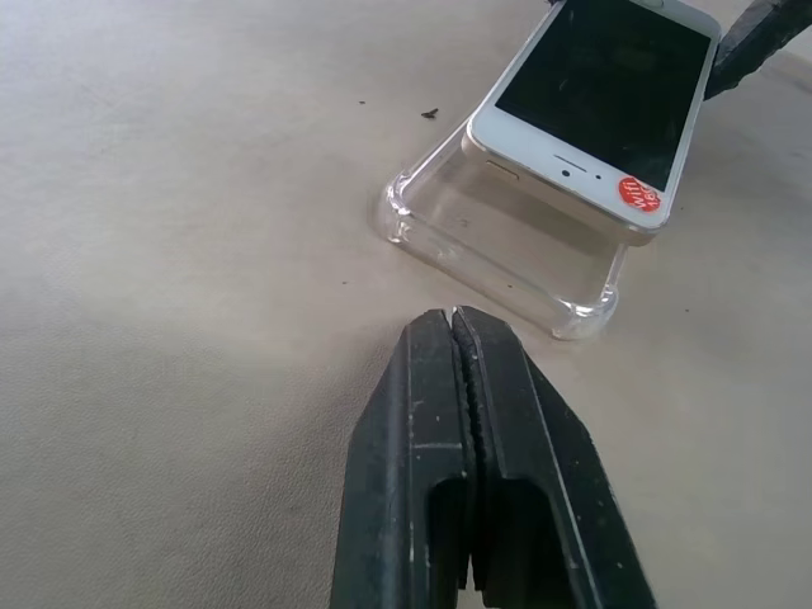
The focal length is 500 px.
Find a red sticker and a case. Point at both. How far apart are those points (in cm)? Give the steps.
Red sticker: at (638, 196), depth ~ 12.5 cm
Case: at (546, 265), depth ~ 12.7 cm
Gap in the image plane ~ 2.9 cm
Depth gap = 12.7 - 12.5 = 0.2 cm
Straight-line distance = sqrt(gap in the image plane**2 + depth gap**2) = sqrt(2.9**2 + 0.2**2) = 2.9 cm
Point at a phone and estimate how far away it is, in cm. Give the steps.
Pixel: (585, 123)
Opposite edges: (519, 52), (688, 140)
Size in the image = sqrt((688 - 519)**2 + (140 - 52)**2) = 191 px
True size ~ 5.4 cm
Depth = focal length * true size / size in the image = 500 * 5.4 / 191 = 14.1 cm
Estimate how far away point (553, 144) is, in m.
0.13
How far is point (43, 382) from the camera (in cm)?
8.5
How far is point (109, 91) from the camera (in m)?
0.13
